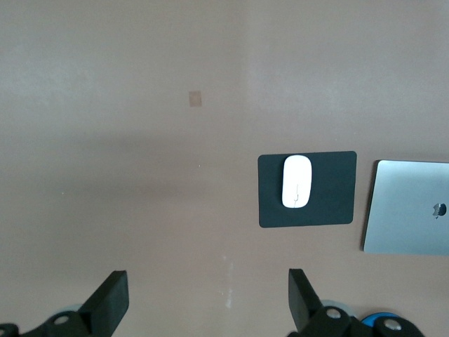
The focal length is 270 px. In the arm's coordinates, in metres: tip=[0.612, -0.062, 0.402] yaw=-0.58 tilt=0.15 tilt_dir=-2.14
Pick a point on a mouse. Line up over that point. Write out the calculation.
Mouse: at (297, 182)
Going straight down, the gripper lands at: (221, 155)
Offset right in the picture: about 0.157 m
Offset up in the picture: about -0.057 m
Picture right, in the arm's axes = (cos(yaw), sin(yaw)) = (cos(-0.58), sin(-0.58)) = (0.836, -0.548)
Picture up, in the arm's axes = (-sin(yaw), cos(yaw)) = (0.548, 0.836)
Move = offset right * picture right + offset up * picture up = 0.157 * (0.836, -0.548) + (-0.057) * (0.548, 0.836) = (0.100, -0.134) m
New position = tip + move = (0.612, -0.062) + (0.100, -0.134) = (0.712, -0.196) m
Distance to move = sqrt(0.100^2 + (-0.134)^2) = 0.167 m
Lined up before moving (within 0.02 m)? 0.167 >= 0.02, so no
